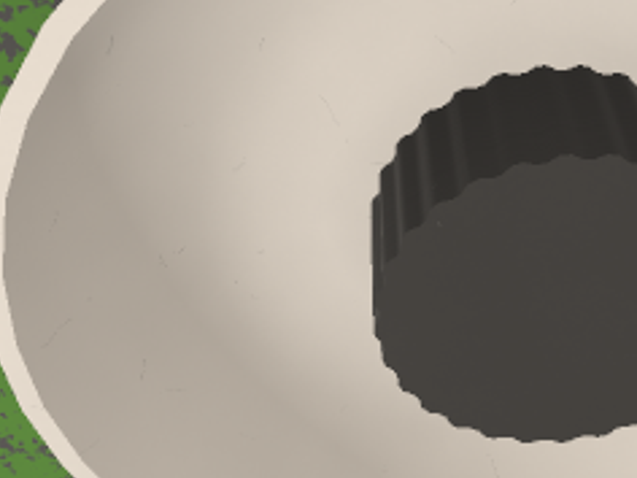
- How far does the camera sit from the cap at pixel (557,257), in cm?
- 13.6 cm
- How far is the point at (554,317) from where the picture was taken, in cm?
- 14.2 cm
- I want to know how far the point at (624,473) is from the camera. (Unit: cm)
- 17.8 cm
- The point at (144,325) and the point at (487,141): which one is nearer to the camera?
- The point at (487,141)
- Need depth of the point at (276,114) from the camera. (Unit: cm)
- 14.8 cm
- The point at (465,79) is how far from the camera, in cm?
- 14.4 cm
- What's the z-distance of the point at (82,109) from the camera, in cm?
- 12.9 cm
